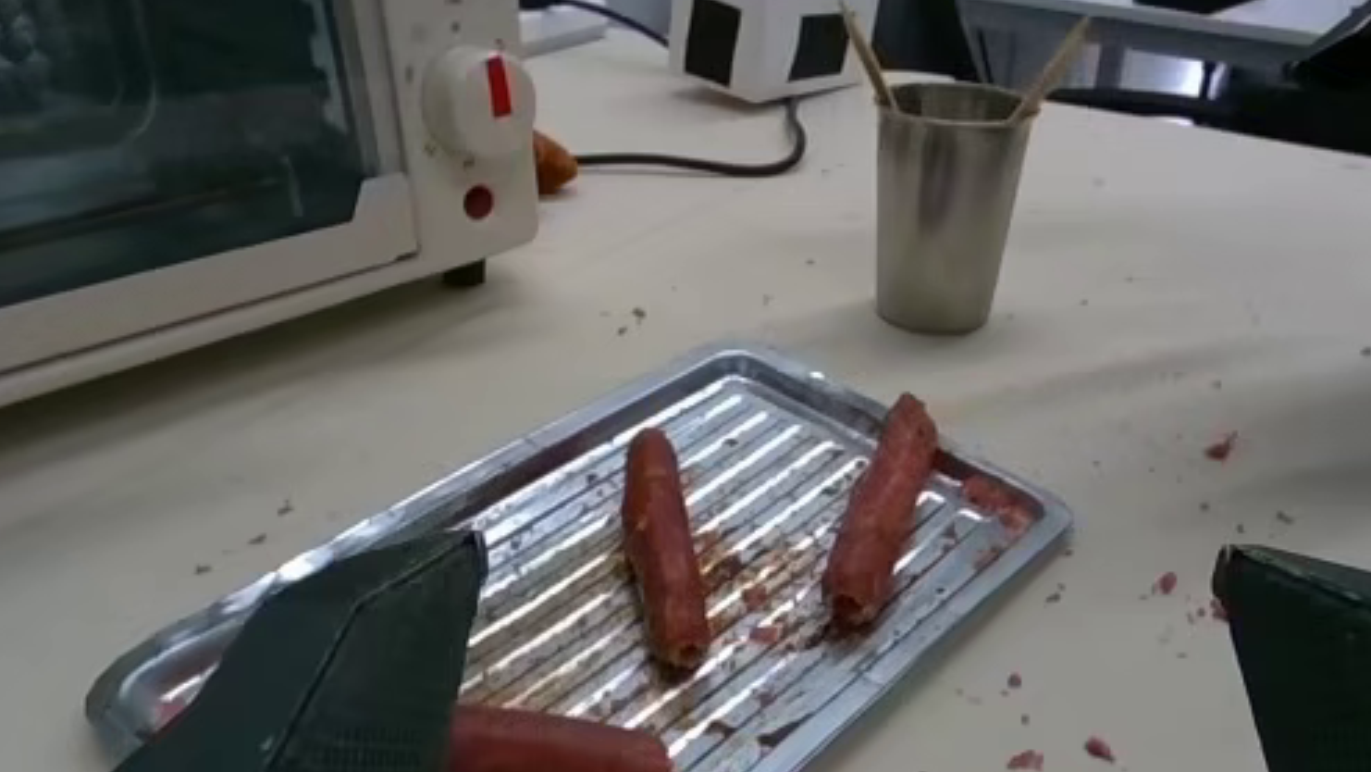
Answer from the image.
Give me the width of the metal cup, please. I need it in centimeters. Answer in a sentence.
Side to side, the width of the metal cup is about 5.4 cm.
What's the real length of the metal cup, longest dimension? I need it in centimeters. Answer in a sentence.
The physical length of the metal cup comes to roughly 9.8 cm.
Which has more distance from the camera: the red-brown sausage at pixel (878,517) or the wooden skewer at pixel (1028,109)? Answer in a sentence.
Of the pair the wooden skewer at pixel (1028,109) and the red-brown sausage at pixel (878,517), the one farther out is the wooden skewer.
At what distance from the camera does the metal cup appear? I need it in centimeters. Answer in a sentence.
Measured from the camera, the metal cup is 40.7 cm away.
